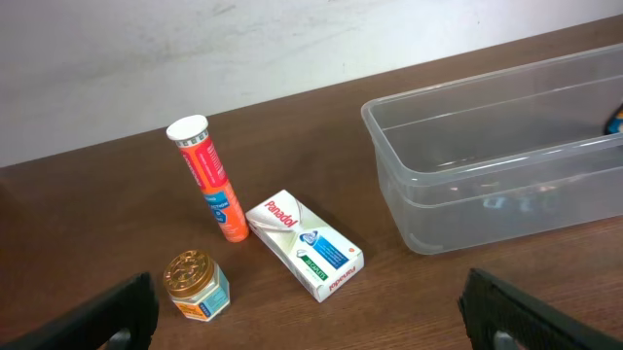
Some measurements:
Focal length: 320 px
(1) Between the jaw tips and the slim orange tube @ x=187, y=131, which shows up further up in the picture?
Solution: the slim orange tube @ x=187, y=131
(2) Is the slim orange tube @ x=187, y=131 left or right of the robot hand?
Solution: left
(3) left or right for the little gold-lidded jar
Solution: left
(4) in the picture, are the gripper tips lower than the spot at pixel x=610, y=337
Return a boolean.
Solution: false
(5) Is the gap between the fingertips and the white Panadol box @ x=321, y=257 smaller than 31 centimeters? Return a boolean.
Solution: true
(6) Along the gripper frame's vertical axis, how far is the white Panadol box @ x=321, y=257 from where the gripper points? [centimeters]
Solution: down: 10.7 centimeters
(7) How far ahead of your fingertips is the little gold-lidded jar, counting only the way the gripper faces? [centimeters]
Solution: approximately 11.1 centimeters
